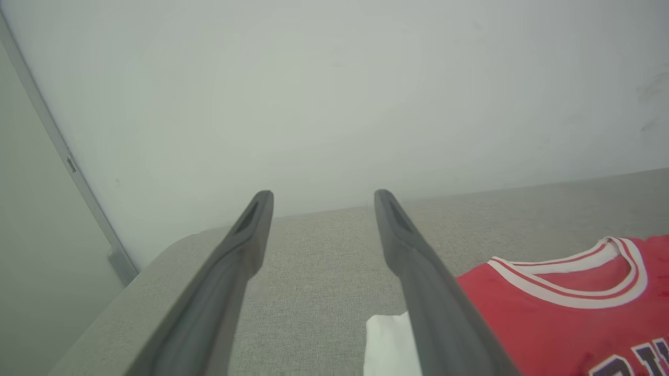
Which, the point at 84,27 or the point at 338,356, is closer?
the point at 338,356

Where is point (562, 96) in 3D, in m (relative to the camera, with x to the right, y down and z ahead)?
(0.527, -0.193, 0.560)

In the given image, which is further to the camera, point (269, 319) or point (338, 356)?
point (269, 319)

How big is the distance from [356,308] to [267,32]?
21.47 inches

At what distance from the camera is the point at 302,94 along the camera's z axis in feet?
1.90

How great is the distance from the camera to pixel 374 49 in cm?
53.8

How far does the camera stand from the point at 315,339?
0.24 meters

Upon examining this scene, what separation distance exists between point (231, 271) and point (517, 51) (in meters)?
0.69

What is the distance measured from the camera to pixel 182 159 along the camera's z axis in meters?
0.65

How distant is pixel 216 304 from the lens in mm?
61

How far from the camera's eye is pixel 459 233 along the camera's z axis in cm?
34.8

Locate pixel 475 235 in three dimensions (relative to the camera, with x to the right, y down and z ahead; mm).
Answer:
(193, 73, 340)

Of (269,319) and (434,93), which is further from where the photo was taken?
(434,93)

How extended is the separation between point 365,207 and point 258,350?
11.65 inches

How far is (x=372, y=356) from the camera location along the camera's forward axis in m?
0.22

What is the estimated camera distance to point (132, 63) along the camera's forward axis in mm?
560

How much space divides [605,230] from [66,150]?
3.604 feet

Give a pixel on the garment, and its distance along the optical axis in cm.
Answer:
(564, 319), 21.1 cm
